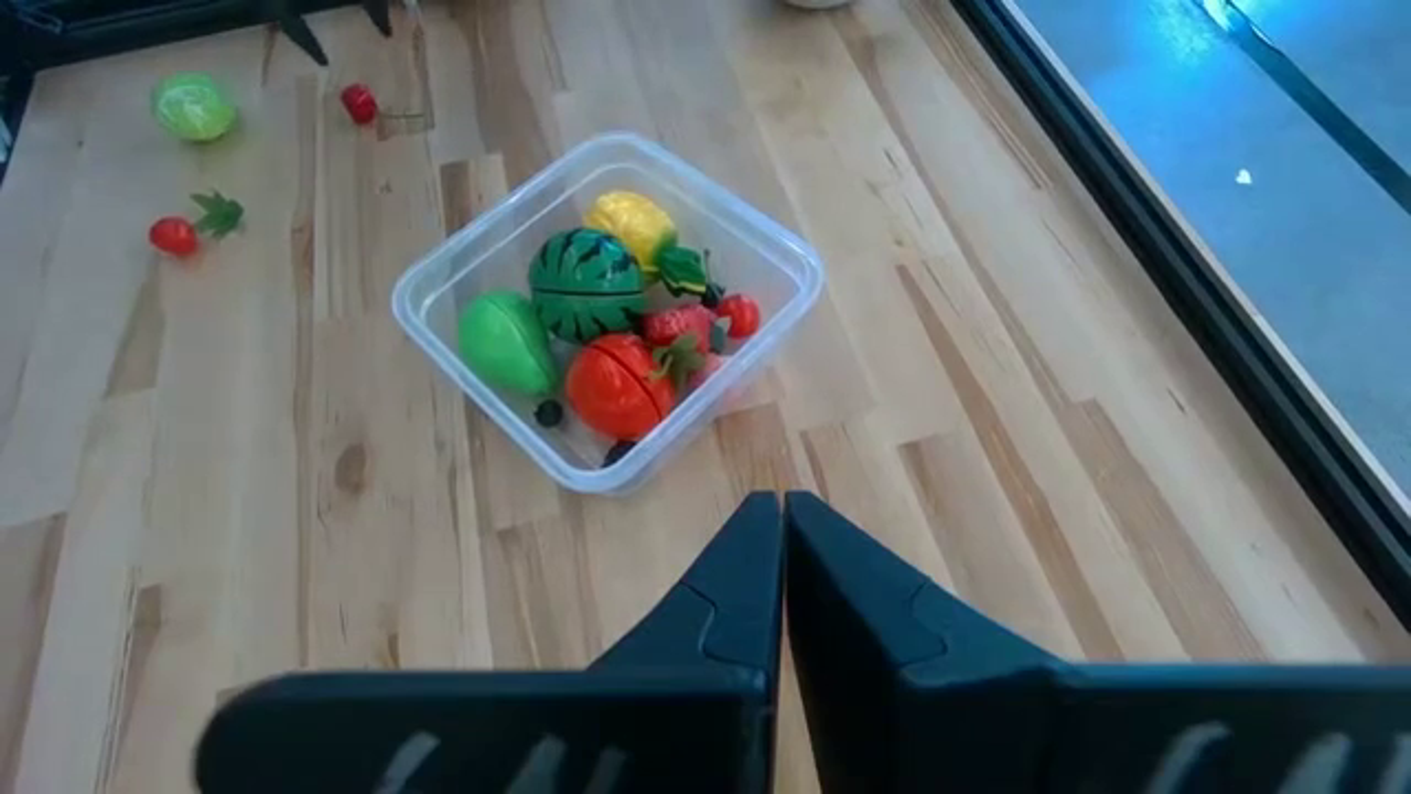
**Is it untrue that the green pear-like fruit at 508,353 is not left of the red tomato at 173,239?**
no

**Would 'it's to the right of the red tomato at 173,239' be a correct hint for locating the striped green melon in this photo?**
yes

